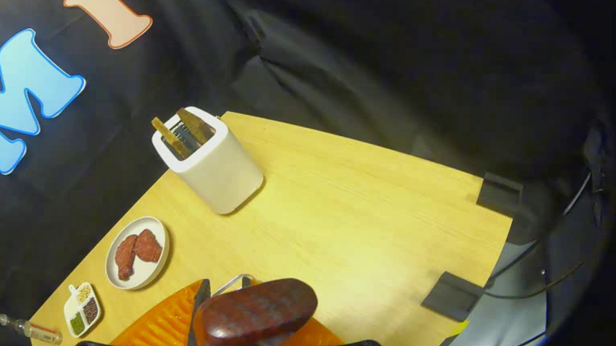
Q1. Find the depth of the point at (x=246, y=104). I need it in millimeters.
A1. That's 894 mm.

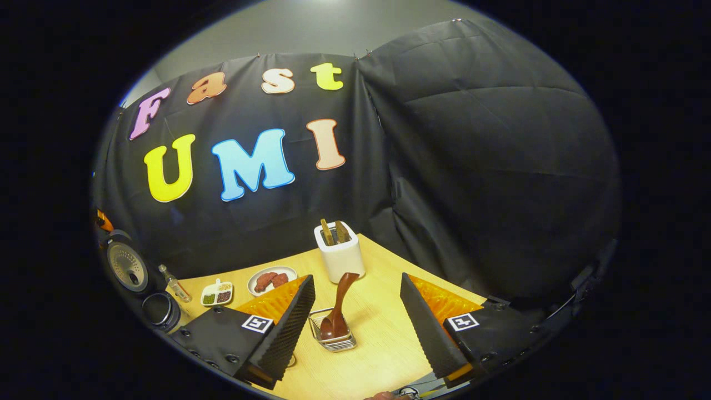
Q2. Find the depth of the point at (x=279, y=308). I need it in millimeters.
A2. That's 83 mm.

